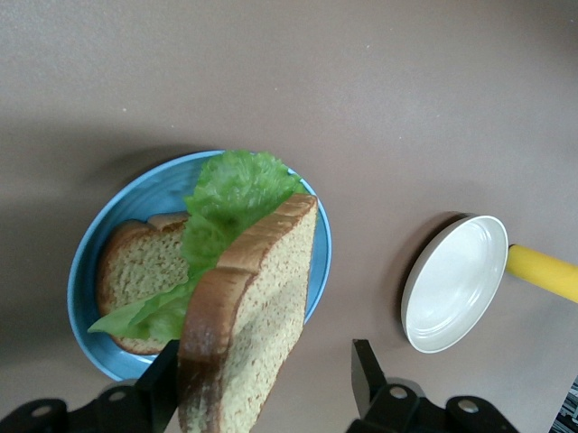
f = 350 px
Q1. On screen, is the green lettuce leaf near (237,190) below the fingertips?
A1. No

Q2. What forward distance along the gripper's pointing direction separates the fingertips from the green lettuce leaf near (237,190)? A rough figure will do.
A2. 8cm

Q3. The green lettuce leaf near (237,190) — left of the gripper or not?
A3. Yes

